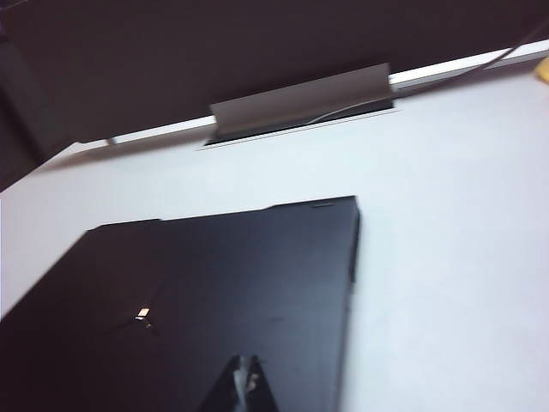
Q1. How far do the fingertips need to slide left or right to match up with the laptop at (214, 300)? Tell me briefly.
A1. 52 millimeters left.

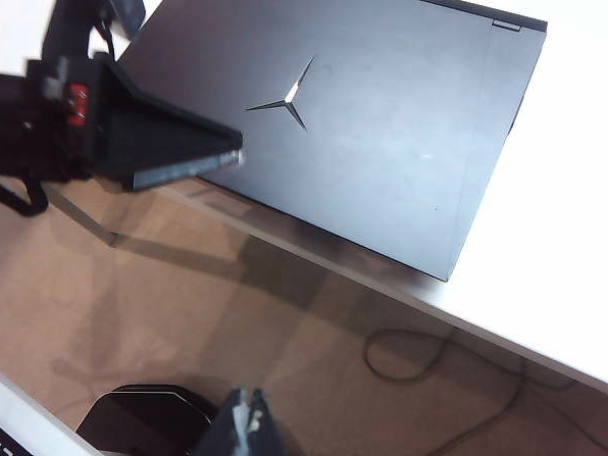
Q2. How far do the fingertips need to slide left or right to match up with the lid at (363, 109)? Tell me briefly.
A2. 68 millimeters right.

